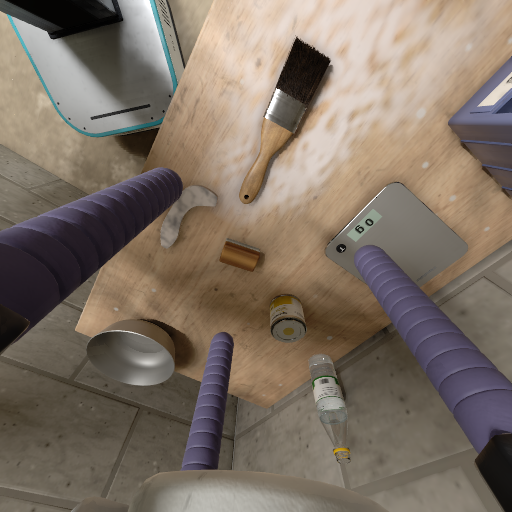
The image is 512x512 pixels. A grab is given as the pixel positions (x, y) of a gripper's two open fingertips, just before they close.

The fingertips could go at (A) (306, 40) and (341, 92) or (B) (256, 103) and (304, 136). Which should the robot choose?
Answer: B

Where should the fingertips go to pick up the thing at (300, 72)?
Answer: [[253, 126], [292, 147]]

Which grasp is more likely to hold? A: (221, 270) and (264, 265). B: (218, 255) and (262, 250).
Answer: B

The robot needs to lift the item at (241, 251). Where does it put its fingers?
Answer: [[218, 256], [262, 248]]

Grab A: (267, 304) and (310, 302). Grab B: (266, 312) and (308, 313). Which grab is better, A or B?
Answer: B

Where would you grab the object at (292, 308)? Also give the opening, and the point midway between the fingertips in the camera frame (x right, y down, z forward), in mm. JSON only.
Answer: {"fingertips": [[266, 321], [308, 317]], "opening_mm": 90, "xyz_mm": [66, 135, 478]}

